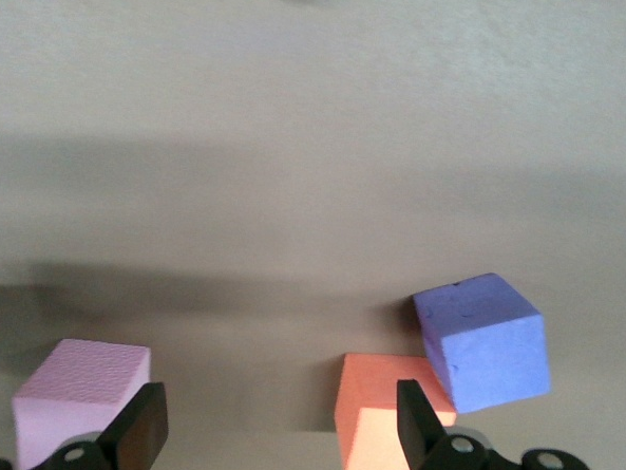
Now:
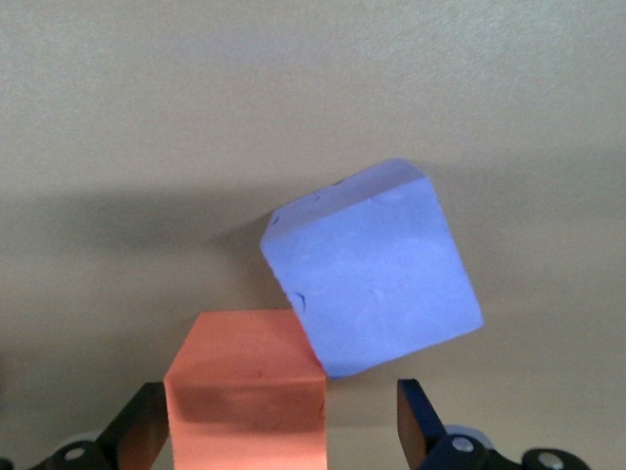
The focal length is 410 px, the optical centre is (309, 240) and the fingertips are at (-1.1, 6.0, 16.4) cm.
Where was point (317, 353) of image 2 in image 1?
[454, 398]
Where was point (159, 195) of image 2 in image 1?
[338, 279]
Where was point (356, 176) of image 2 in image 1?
[472, 284]
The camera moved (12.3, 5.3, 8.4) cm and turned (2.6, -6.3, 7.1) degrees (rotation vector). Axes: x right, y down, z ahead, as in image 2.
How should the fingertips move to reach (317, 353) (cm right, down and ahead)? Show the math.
In image 1: (454, 398)
Lens distortion: small
With the camera's turn undone = (454, 398) rotated by (-2.6, 6.3, -7.1) degrees = (532, 405)
Parallax in x = 532 - 317 = 215 px
Pixels from centre = 532 - 309 = 223 px
Depth = (focal length * move right - pixels from centre * move ahead) / parallax = (410 * 12.3 - 223 * 8.4) / 215 = (5043 - 1873.2) / 215 = 3169.8 / 215 = 14.7 cm
Right of the camera = (x - centre x) * depth / focal length = (317 - 309) * 14.7 / 410 = 0.3 cm
Down from the camera = (y - centre y) * depth / focal length = (353 - 240) * 14.7 / 410 = 4.1 cm
From the fingertips = (right, down, depth) - fingertips = (0.3, 4.1, 14.7) - (-1.1, 6.0, 16.4) = (1.4, -1.9, -1.7) cm
If I closed now, would that point be between the fingertips? no
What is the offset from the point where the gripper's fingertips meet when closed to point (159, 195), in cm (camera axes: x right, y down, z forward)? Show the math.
In image 1: (338, 279)
Lens distortion: small
With the camera's turn undone = (338, 279) rotated by (-2.6, 6.3, -7.1) degrees = (390, 292)
Parallax in x = 390 - 159 = 231 px
Pixels from centre = 390 - 309 = 81 px
Depth = (focal length * move right - pixels from centre * move ahead) / parallax = (410 * 12.3 - 81 * 8.4) / 231 = (5043 - 680.4) / 231 = 4362.6 / 231 = 18.9 cm
Right of the camera = (x - centre x) * depth / focal length = (159 - 309) * 18.9 / 410 = -6.9 cm
Down from the camera = (y - centre y) * depth / focal length = (195 - 240) * 18.9 / 410 = -2.1 cm
From the fingertips = (right, down, depth) - fingertips = (-6.9, -2.1, 18.9) - (-1.1, 6.0, 16.4) = (-5.8, -8.1, 2.5) cm
If I closed now, would that point be between the fingertips? no
